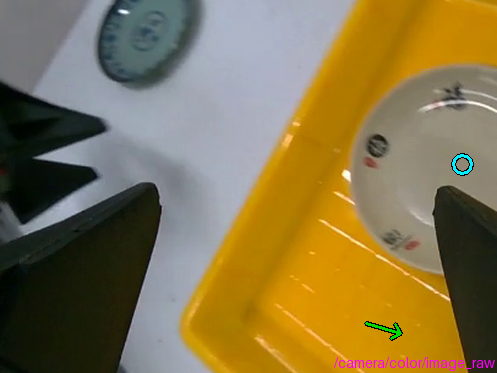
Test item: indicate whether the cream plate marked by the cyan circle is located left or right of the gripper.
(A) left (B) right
(B) right
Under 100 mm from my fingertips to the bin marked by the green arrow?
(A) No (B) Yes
(A) No
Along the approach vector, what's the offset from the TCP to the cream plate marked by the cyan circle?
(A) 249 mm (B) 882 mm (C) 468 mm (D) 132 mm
(D) 132 mm
